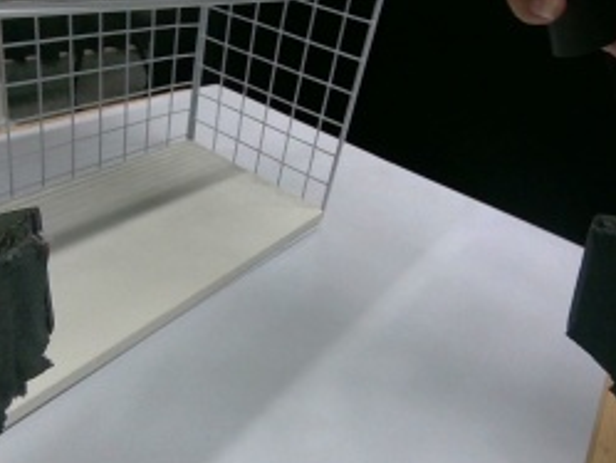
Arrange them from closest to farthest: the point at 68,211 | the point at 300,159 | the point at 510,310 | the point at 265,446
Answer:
1. the point at 265,446
2. the point at 68,211
3. the point at 510,310
4. the point at 300,159

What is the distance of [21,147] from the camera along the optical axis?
43.4 cm

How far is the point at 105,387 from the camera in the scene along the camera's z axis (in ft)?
0.90

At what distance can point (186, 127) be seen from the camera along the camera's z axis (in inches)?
19.86

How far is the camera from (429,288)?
1.364 ft

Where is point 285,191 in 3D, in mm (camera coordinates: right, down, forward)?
(-20, -34, 460)

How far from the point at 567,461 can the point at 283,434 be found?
16.0 cm

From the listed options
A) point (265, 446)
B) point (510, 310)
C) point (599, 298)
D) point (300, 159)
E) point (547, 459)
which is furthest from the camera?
point (300, 159)

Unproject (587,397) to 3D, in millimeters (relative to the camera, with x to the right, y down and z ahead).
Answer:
(175, 105, 358)

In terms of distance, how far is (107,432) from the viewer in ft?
0.83

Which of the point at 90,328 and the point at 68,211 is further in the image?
the point at 68,211

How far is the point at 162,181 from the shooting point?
0.43 m

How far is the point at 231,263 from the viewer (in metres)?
0.36

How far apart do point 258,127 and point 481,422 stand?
0.39 meters

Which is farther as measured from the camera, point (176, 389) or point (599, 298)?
point (176, 389)

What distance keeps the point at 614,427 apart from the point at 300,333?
0.21m

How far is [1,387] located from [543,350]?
1.240 ft

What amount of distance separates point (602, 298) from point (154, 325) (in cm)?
26.1

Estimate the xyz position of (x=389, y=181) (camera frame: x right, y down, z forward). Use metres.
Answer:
(0.081, -0.050, 0.550)

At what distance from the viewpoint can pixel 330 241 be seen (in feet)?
1.44

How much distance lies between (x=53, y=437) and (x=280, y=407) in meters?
0.11

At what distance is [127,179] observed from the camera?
1.375ft

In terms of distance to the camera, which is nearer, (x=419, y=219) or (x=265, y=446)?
(x=265, y=446)
